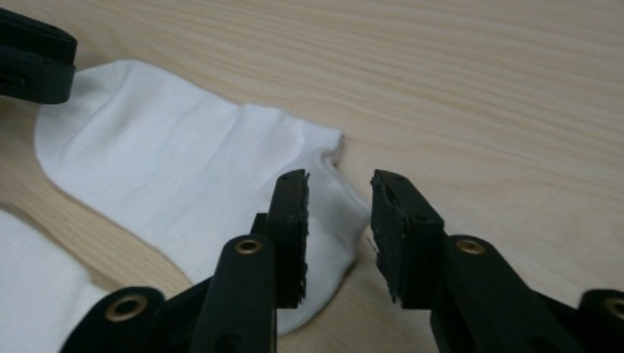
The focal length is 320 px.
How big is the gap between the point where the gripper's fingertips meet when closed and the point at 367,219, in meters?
0.015

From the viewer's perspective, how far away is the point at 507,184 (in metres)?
0.133

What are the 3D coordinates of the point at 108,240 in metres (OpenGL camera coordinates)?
(-0.089, -0.028, -0.139)

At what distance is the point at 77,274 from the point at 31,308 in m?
0.019

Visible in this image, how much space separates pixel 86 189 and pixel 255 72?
4.19 inches

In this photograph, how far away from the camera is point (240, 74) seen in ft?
0.611

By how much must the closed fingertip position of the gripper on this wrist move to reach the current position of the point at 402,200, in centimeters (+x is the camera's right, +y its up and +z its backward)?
(1.4, 0.0, 3.4)

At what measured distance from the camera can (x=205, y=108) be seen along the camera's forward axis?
0.573ft

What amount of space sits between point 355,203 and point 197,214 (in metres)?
0.070

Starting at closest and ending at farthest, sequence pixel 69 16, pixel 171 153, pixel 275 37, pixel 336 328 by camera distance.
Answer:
pixel 336 328, pixel 171 153, pixel 275 37, pixel 69 16

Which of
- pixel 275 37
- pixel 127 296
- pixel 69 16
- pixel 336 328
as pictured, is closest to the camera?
pixel 127 296

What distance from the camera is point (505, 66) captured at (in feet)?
0.548

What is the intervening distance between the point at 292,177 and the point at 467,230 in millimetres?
76

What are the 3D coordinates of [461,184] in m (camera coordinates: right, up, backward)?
(0.063, -0.004, -0.135)

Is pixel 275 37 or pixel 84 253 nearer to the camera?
pixel 84 253

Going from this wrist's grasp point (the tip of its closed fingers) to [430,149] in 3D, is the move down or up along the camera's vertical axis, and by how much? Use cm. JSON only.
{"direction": "up", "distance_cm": 1.9}

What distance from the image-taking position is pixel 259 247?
67 mm

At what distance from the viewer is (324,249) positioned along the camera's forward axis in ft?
0.372

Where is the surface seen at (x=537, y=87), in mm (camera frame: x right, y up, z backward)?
(112, 44, -157)

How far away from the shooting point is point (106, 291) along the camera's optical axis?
122mm

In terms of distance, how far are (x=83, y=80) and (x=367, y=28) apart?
0.179 metres

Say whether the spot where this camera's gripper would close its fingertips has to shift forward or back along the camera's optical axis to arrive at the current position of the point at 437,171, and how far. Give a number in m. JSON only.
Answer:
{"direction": "forward", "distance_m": 0.027}

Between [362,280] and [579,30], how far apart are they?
0.184 meters

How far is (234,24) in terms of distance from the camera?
21.3cm

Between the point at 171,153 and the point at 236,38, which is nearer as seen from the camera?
the point at 171,153

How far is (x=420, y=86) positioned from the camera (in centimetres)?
16.6

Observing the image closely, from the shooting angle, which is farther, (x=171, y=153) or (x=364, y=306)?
(x=171, y=153)
